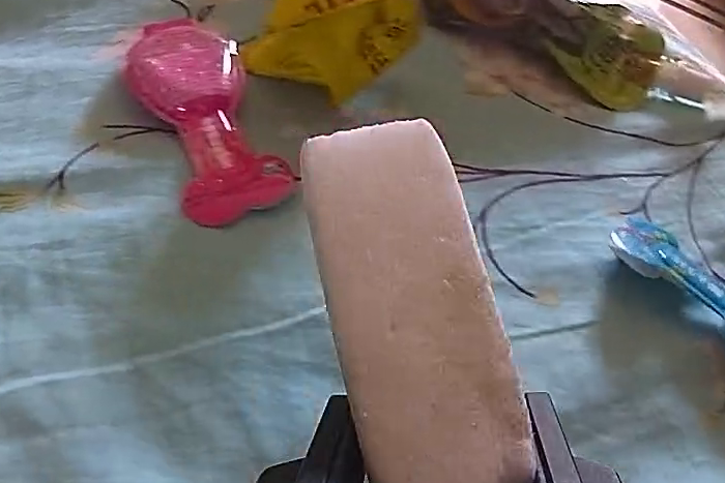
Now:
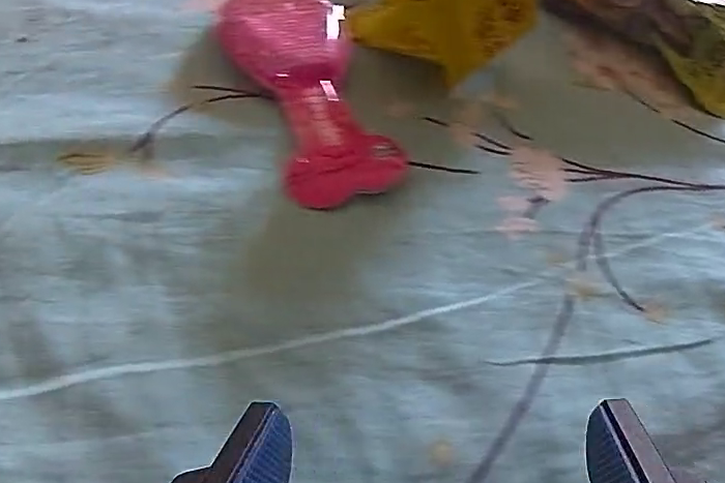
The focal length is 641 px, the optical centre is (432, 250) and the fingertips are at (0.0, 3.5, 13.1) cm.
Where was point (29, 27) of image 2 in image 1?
out of view
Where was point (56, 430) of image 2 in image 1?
out of view
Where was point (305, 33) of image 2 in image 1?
[201, 69]
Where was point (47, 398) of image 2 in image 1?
out of view
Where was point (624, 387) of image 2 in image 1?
[515, 368]
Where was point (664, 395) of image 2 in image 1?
[557, 373]
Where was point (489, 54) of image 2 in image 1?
[374, 71]
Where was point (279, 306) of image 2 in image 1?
[177, 315]
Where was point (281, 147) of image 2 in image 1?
[181, 174]
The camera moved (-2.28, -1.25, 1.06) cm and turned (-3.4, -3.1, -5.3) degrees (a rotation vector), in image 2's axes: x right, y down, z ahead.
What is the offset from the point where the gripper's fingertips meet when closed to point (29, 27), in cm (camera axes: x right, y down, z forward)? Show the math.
Same point in image 1: out of view, so can't triangulate
Depth ≈ 19.6 cm
Right of the camera ≈ -15.2 cm
Down from the camera ≈ -8.4 cm
From the fingertips = (right, down, depth) - fingertips = (-15.2, -8.4, 19.6) - (0.0, 3.5, 13.1) = (-15.2, -11.9, 6.5) cm
If I closed now, would that point be between the fingertips? no
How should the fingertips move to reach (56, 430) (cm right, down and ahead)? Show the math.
Same point in image 1: out of view, so can't triangulate
Depth ≈ 12.4 cm
Right of the camera ≈ -8.6 cm
Down from the camera ≈ 4.1 cm
From the fingertips = (right, down, depth) - fingertips = (-8.6, 4.1, 12.4) - (0.0, 3.5, 13.1) = (-8.6, 0.6, -0.7) cm
If I closed now, would that point be between the fingertips? no
